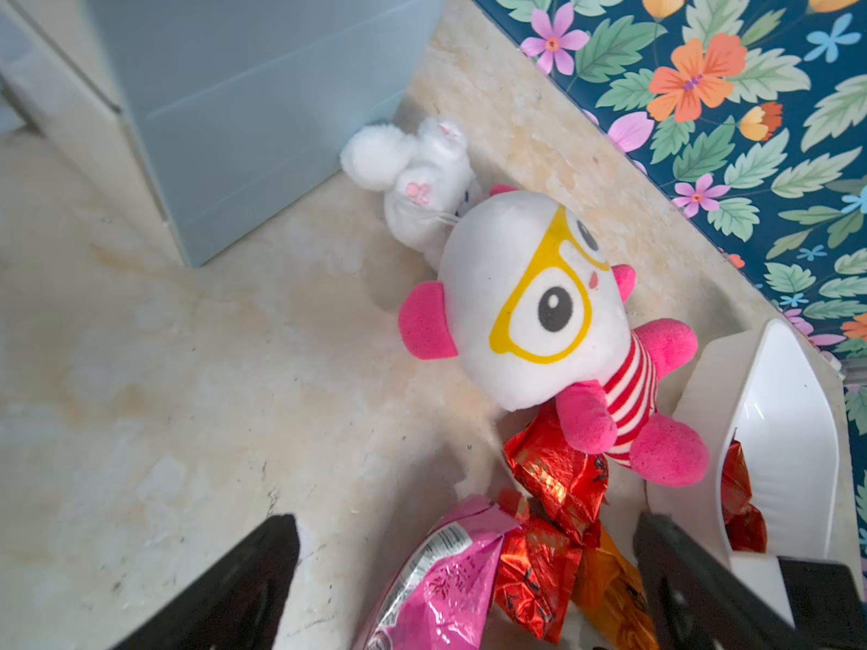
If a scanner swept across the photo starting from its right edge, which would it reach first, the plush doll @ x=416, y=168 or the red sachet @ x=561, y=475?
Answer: the red sachet
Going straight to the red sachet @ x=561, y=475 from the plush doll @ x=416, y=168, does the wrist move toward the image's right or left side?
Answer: right
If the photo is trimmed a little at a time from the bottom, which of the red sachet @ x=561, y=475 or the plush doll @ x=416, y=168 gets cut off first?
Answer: the red sachet
